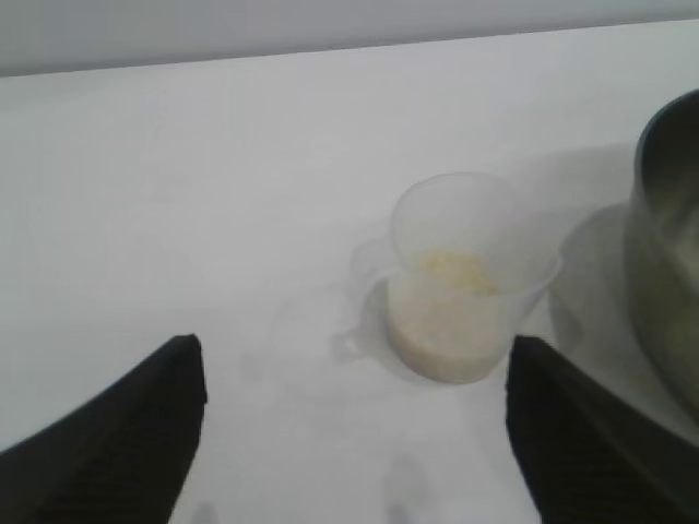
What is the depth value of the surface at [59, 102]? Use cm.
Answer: 39.4 cm.
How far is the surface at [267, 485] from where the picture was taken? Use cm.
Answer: 22.3 cm.
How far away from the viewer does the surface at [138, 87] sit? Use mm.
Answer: 411 mm.
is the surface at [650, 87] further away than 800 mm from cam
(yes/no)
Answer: No.
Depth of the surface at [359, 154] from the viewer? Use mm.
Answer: 371 mm.
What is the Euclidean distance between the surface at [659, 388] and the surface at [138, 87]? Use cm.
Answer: 37.9 cm.
